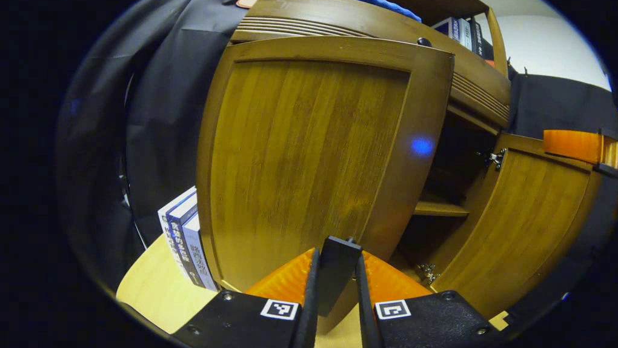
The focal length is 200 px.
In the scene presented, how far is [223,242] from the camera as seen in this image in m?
0.246

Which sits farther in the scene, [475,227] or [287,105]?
[475,227]

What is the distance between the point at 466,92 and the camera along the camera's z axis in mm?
190

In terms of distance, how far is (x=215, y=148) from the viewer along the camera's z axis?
0.206m

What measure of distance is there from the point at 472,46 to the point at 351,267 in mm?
541

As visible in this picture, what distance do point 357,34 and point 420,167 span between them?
19.9cm

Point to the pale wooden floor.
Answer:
(151, 291)

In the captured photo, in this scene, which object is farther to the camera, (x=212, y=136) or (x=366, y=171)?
(x=212, y=136)

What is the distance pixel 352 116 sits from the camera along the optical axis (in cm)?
12.8

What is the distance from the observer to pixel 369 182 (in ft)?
0.431

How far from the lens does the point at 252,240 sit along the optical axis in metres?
0.208

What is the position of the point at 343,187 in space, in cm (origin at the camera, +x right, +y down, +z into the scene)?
(2.5, 1.2, 14.3)

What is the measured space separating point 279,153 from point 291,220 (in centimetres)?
7.0

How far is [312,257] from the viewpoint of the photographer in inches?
4.58

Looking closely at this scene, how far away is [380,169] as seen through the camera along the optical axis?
12.6 centimetres

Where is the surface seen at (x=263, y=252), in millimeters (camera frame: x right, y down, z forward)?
(-55, 102, 204)

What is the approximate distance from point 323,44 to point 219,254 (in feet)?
1.106

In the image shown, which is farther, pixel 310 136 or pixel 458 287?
pixel 458 287
